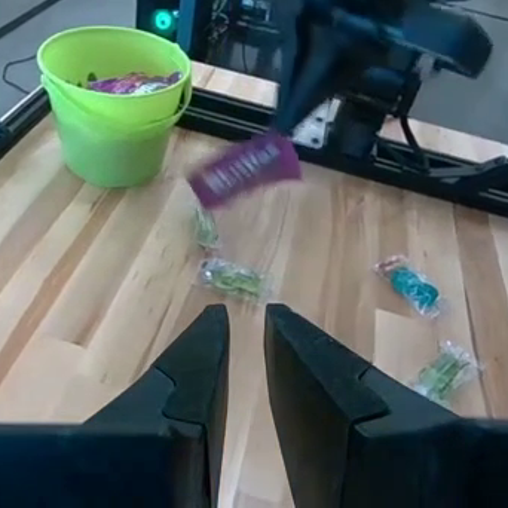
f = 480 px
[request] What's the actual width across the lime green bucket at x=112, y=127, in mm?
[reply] around 123 mm
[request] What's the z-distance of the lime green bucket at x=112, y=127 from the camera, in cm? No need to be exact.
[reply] around 44 cm
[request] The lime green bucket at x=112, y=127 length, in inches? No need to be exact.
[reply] around 7 in
